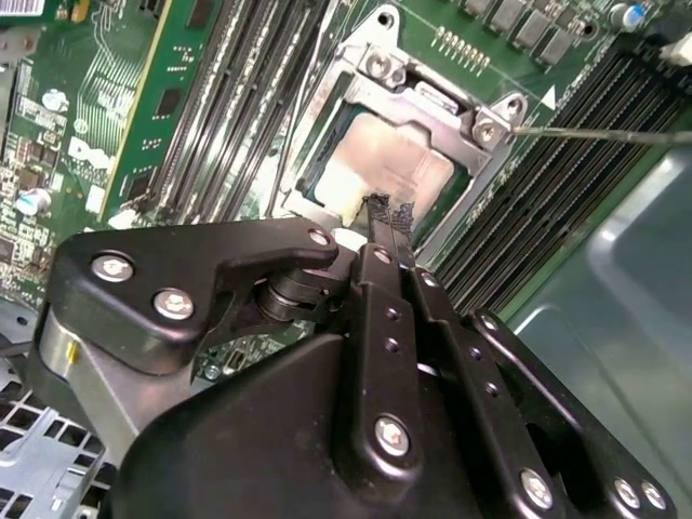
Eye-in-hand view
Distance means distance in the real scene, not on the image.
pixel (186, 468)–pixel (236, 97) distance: 133 millimetres
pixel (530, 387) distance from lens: 103 millimetres
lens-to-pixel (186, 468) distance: 52 millimetres
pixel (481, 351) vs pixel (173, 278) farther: pixel (481, 351)
